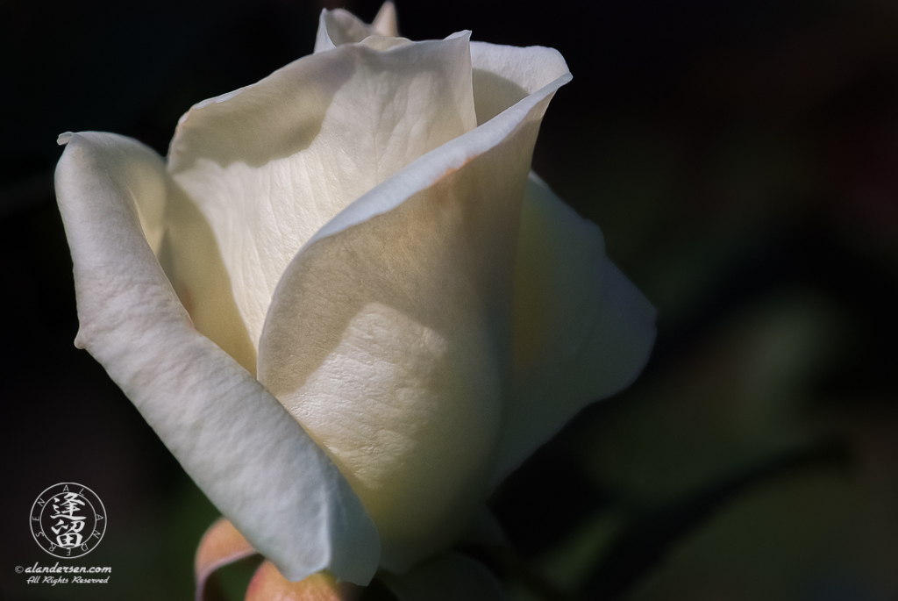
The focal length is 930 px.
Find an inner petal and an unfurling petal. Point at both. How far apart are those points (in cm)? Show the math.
Inner petal: pixel (314, 148), depth ≈ 9.8 cm
Unfurling petal: pixel (409, 330), depth ≈ 9.3 cm
Gap across the image ≈ 2.2 cm
Depth gap = 9.8 - 9.3 = 0.5 cm
Straight-line distance = √(gap across the image² + depth gap²) = √(2.2² + 0.5²) = 2.3 cm
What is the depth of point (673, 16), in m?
0.136
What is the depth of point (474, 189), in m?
0.091
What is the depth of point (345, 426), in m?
0.095
